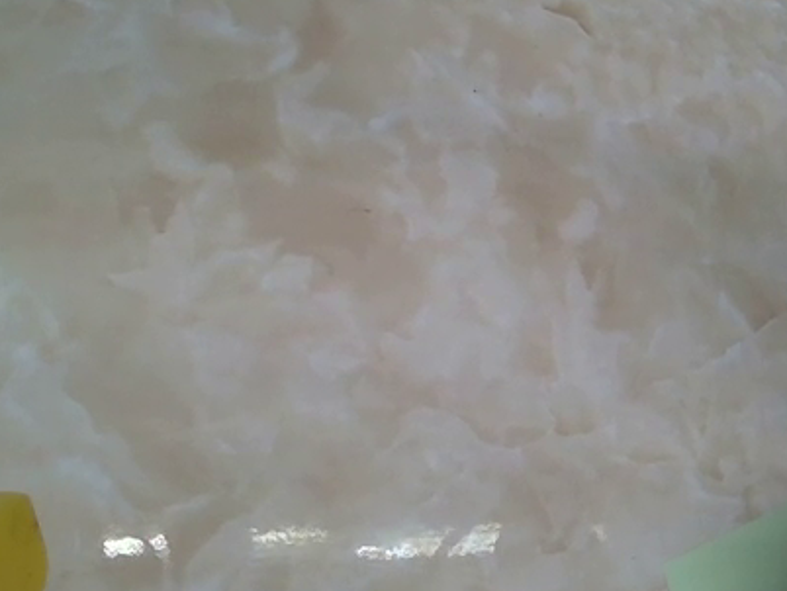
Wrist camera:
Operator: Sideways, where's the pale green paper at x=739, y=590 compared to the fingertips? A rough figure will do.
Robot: Right by 13 centimeters.
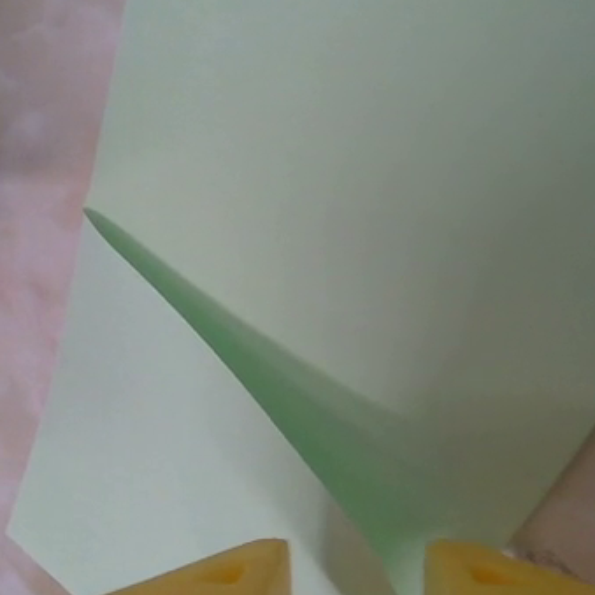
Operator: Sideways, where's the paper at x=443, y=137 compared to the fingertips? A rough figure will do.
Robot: Right by 1 centimeter.
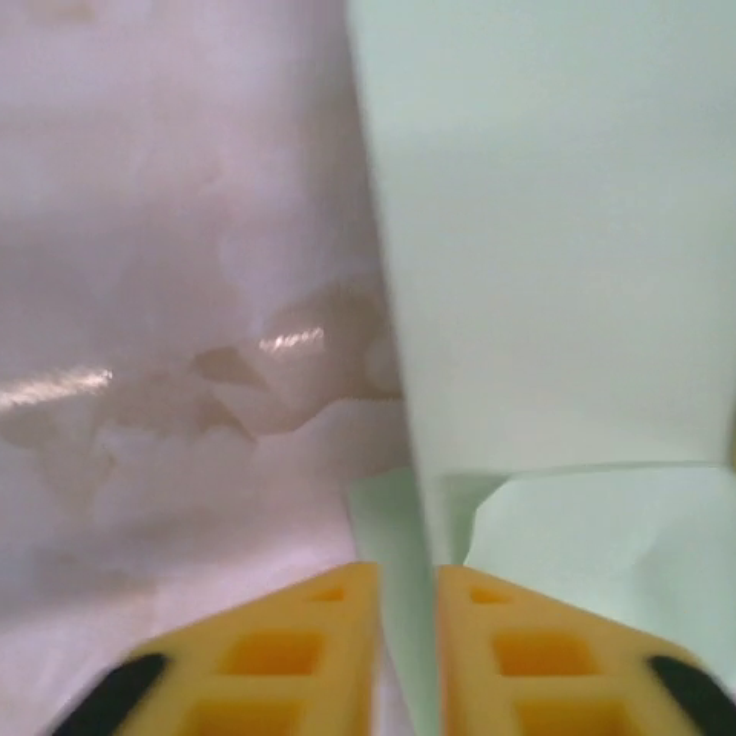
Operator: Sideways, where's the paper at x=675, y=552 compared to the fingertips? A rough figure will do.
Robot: Right by 6 centimeters.
